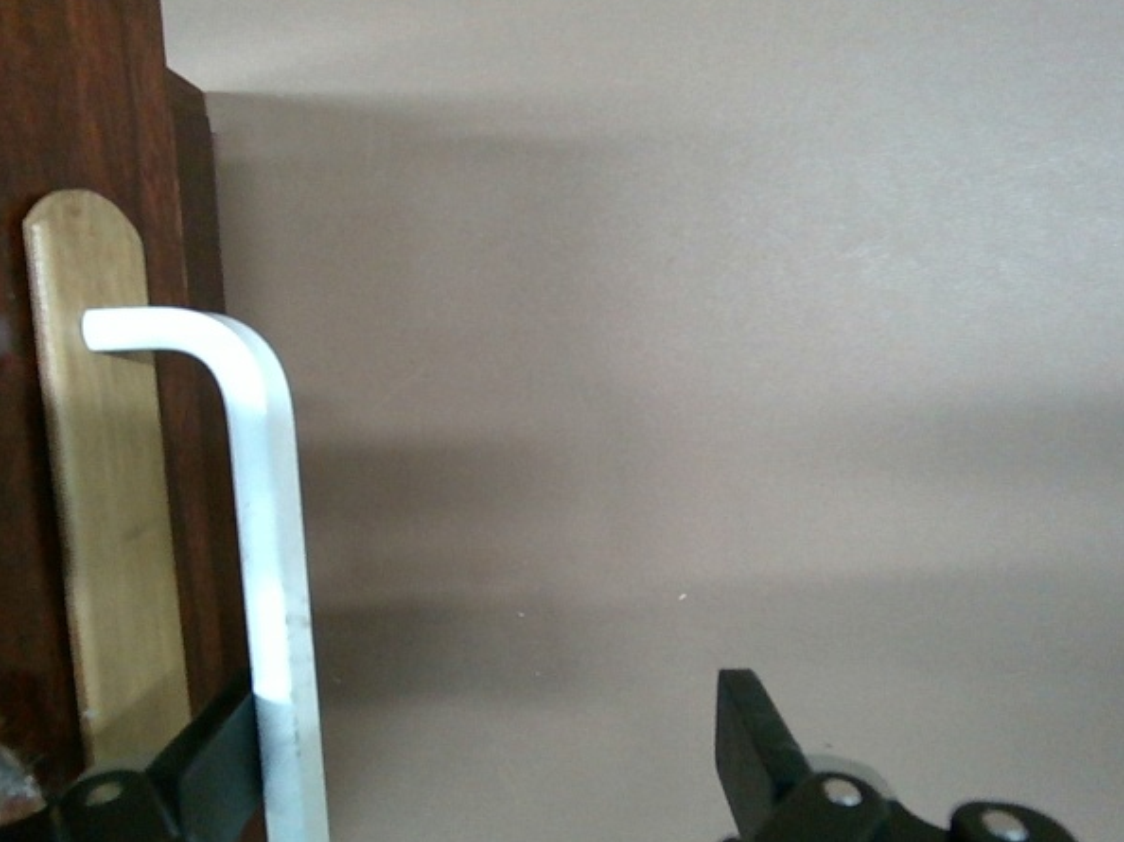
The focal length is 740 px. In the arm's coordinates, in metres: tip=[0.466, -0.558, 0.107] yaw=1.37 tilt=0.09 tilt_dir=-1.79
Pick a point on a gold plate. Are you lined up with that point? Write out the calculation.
Gold plate: at (110, 502)
Going straight down, the gripper lands at: (547, 569)
Error right in the image ~ -0.070 m
Error up in the image ~ 0.052 m
Image right, in the arm's axes = (cos(yaw), sin(yaw)) = (cos(1.37), sin(1.37)) = (0.199, 0.980)
Image up, in the arm's axes = (-sin(yaw), cos(yaw)) = (-0.980, 0.199)
Move = error right * image right + error up * image up = -0.070 * (0.199, 0.980) + 0.052 * (-0.980, 0.199) = (-0.065, -0.058) m
Goal = tip + move = (0.466, -0.558) + (-0.065, -0.058) = (0.401, -0.616) m
Distance to move = sqrt((-0.065)**2 + (-0.058)**2) = 0.087 m
Lined up (within 0.02 m)? 0.087 >= 0.02, so no
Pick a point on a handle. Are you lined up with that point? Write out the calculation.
Handle: at (286, 579)
Going straight down, the gripper lands at: (547, 569)
Error right in the image ~ -0.032 m
Error up in the image ~ 0.040 m
Image right, in the arm's axes = (cos(yaw), sin(yaw)) = (cos(1.37), sin(1.37)) = (0.199, 0.980)
Image up, in the arm's axes = (-sin(yaw), cos(yaw)) = (-0.980, 0.199)
Move = error right * image right + error up * image up = -0.032 * (0.199, 0.980) + 0.040 * (-0.980, 0.199) = (-0.046, -0.023) m
Goal = tip + move = (0.466, -0.558) + (-0.046, -0.023) = (0.420, -0.581) m
Distance to move = sqrt((-0.046)**2 + (-0.023)**2) = 0.051 m
Lined up (within 0.02 m)? 0.051 >= 0.02, so no
